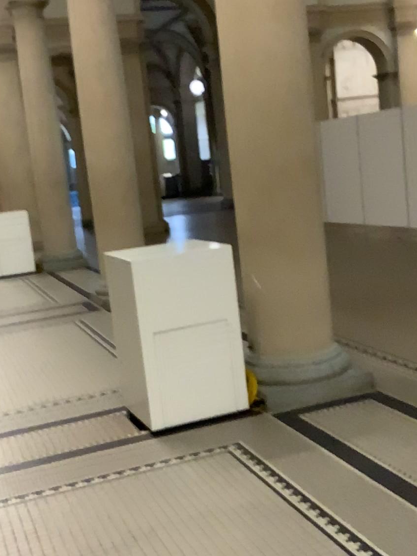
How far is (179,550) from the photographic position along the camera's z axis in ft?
10.0

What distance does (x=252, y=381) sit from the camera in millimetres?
4734

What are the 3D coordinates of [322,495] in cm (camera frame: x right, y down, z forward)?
(49, 93, 339)

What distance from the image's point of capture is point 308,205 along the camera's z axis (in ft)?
15.5

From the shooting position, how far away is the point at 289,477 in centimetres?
362

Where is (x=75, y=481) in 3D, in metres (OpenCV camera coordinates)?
(-0.65, 1.00, 3.87)

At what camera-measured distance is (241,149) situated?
4598mm

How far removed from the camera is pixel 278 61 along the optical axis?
4467 millimetres

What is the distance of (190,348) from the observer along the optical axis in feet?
14.6

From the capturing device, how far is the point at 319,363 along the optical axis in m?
4.80

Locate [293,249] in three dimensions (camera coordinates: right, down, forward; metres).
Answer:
(0.50, -0.17, 4.68)

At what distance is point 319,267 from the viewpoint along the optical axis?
480 centimetres
